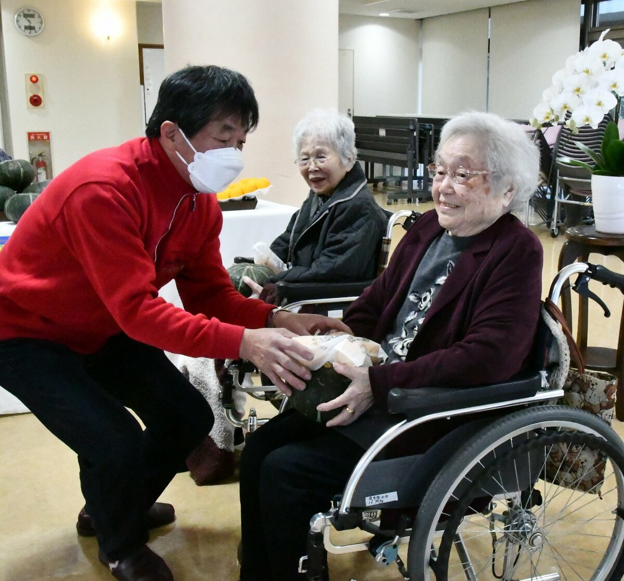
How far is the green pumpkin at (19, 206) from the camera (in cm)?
293.2
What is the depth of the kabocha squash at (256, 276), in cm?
249.4
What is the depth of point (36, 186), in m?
3.236
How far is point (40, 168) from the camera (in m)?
8.344
